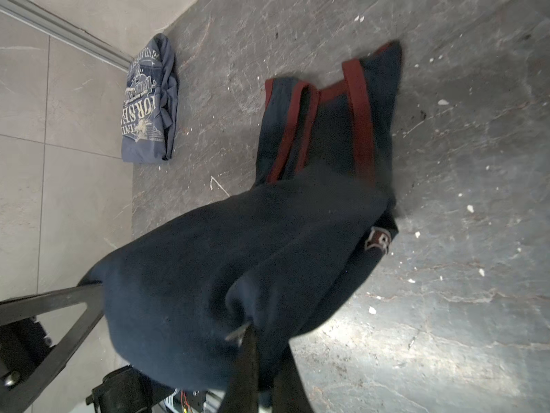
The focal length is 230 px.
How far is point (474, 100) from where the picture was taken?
232 mm
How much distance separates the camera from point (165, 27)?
591 mm
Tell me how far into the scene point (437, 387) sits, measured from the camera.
239 mm
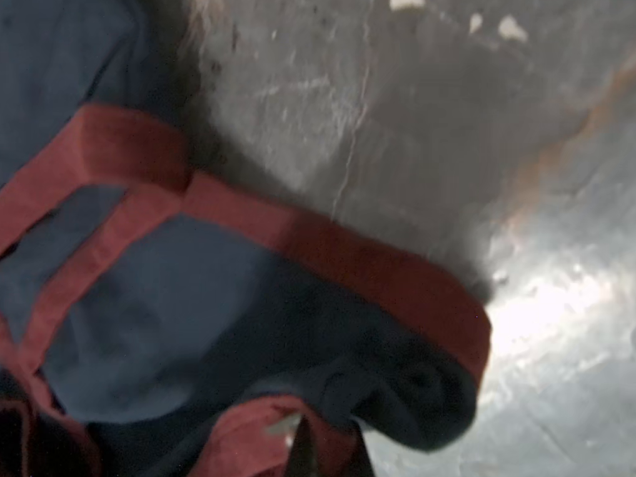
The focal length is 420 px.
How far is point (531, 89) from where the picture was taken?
89 mm
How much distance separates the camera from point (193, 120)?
134 mm
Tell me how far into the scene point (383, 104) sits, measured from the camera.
105 mm
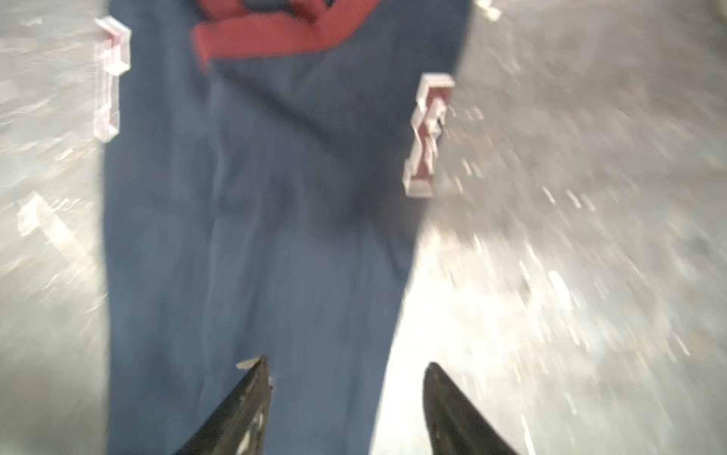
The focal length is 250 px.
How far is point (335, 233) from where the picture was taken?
160 mm
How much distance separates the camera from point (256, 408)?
73 mm
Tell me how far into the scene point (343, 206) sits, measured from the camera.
157 mm
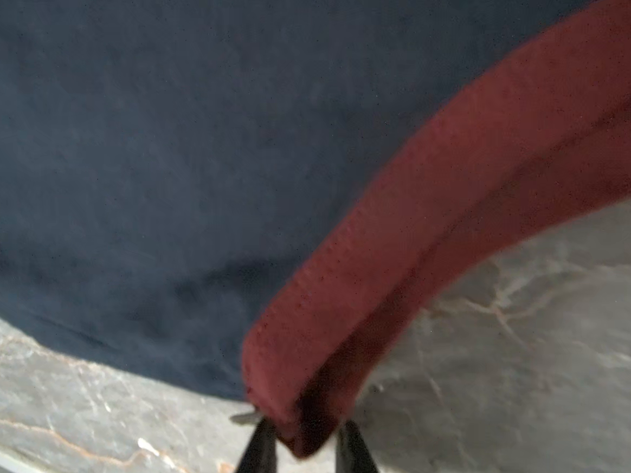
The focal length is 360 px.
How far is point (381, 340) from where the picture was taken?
88 mm
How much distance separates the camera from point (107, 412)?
134 mm
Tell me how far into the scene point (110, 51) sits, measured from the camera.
79 mm
